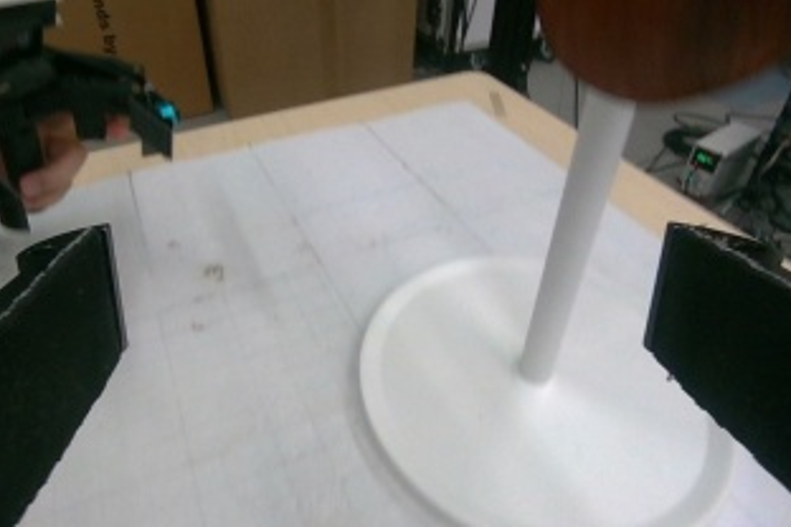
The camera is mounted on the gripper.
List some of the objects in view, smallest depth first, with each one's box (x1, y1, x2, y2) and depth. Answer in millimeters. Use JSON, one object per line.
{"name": "white round lamp stand", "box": [360, 91, 733, 527], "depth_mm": 315}
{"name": "white power supply box", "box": [679, 122, 761, 200], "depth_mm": 1438}

